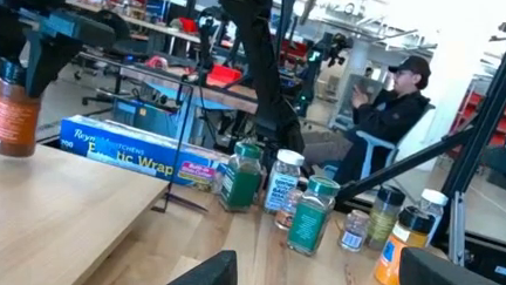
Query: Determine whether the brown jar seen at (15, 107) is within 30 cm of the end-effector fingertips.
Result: nope
